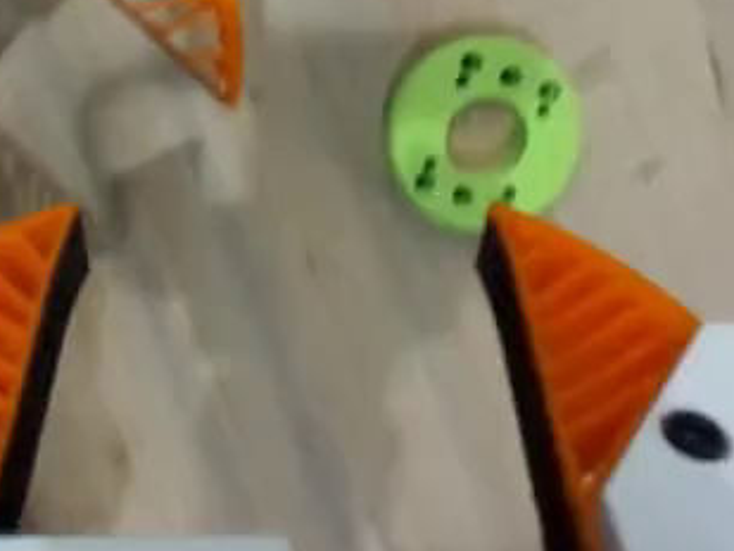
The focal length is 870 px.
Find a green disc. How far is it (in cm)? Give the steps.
Pixel: (483, 74)
Edges: (388, 134), (580, 134)
Span in the image = 580 - 388 = 192 px
Real span ≈ 8.5 cm
Distance from the camera = focal length · real span / span in the image = 870 · 8.5 / 192 = 38.5 cm
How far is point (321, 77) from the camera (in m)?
0.402
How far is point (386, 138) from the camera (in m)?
0.404
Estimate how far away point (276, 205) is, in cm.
41.0
